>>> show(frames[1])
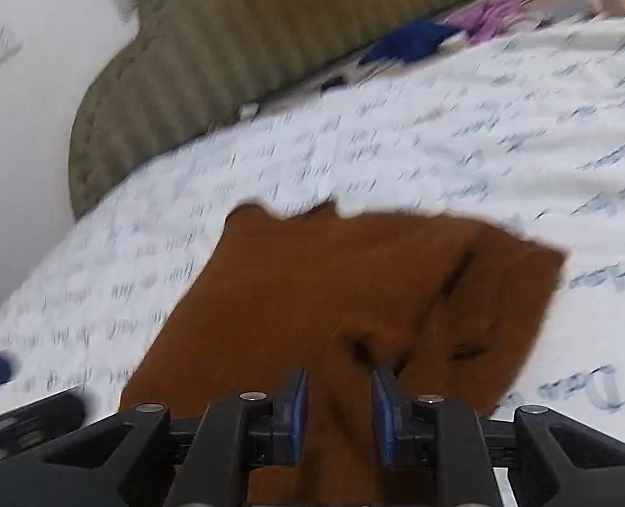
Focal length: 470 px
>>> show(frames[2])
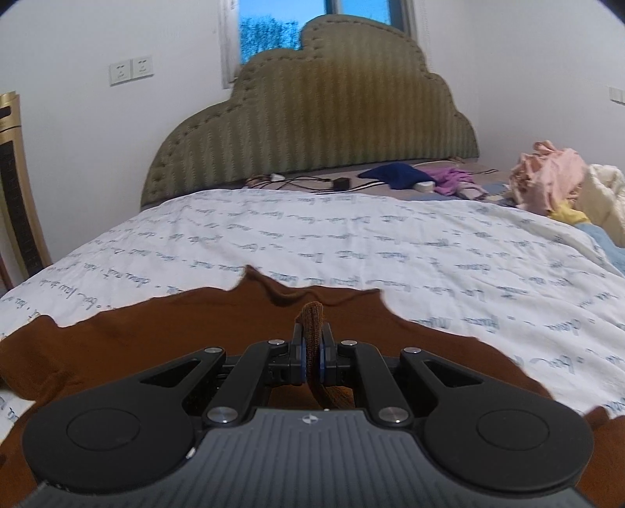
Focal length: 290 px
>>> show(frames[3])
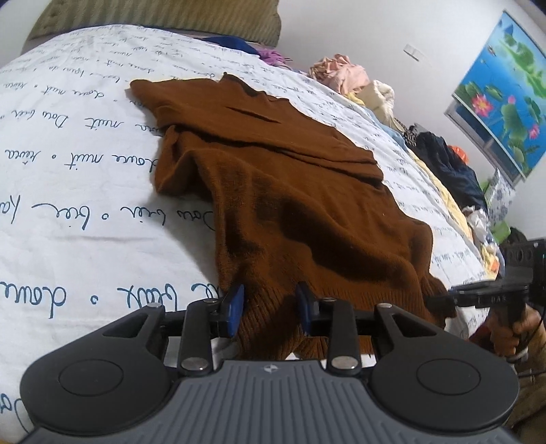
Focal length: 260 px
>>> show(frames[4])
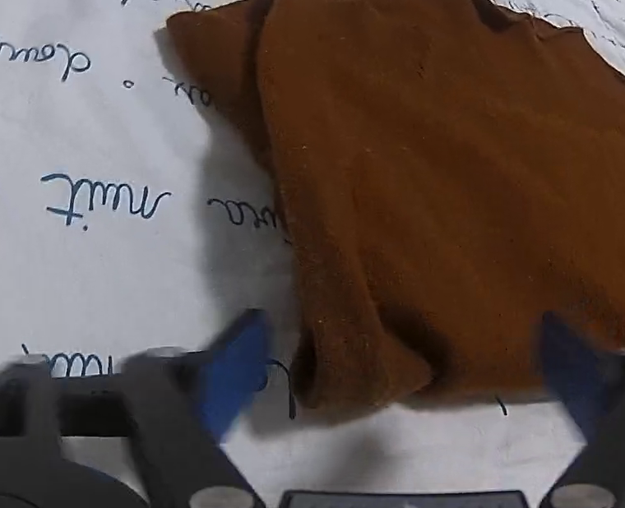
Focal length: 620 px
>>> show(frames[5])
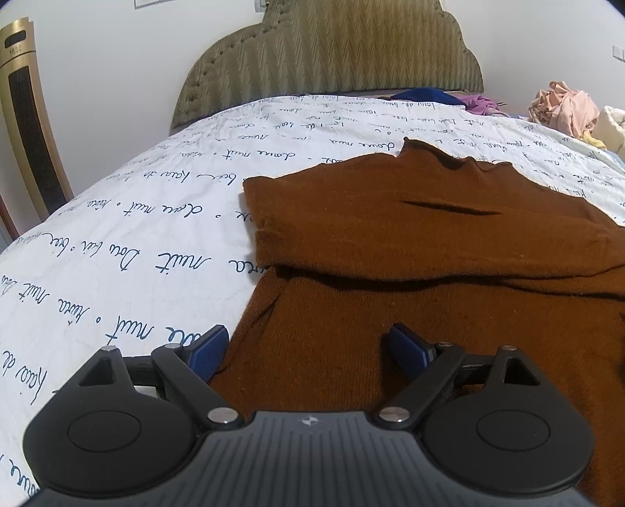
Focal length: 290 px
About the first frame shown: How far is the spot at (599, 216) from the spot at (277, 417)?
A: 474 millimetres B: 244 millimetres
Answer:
B
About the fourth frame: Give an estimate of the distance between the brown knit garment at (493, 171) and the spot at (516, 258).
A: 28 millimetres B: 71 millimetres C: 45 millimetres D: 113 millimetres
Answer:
C
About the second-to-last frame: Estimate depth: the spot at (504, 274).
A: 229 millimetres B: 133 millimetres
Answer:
A
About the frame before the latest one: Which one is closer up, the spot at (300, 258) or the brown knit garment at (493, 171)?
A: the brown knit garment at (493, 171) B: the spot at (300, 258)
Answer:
B
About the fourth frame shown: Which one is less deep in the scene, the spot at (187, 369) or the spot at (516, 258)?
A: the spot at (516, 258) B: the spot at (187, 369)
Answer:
B
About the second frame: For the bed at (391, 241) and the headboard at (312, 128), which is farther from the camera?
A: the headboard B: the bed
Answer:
A
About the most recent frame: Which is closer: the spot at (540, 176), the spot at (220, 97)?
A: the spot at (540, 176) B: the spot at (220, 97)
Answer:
A
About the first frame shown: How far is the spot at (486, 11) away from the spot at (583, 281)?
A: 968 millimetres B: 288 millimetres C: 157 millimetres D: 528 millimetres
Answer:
A
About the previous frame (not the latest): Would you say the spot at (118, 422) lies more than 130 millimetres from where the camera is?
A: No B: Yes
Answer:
A
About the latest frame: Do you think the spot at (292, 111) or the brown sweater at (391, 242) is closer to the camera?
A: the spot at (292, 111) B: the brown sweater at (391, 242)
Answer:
B
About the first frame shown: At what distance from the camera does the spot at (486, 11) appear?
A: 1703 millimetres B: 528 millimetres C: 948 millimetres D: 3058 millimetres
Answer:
C
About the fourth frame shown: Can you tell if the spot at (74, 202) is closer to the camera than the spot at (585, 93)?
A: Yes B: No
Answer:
A
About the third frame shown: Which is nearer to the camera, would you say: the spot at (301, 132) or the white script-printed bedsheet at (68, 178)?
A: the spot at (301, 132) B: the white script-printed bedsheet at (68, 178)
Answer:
B
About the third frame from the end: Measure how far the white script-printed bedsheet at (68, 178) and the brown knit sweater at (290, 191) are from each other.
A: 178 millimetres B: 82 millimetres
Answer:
A
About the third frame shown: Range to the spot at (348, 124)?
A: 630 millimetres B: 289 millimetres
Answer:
A
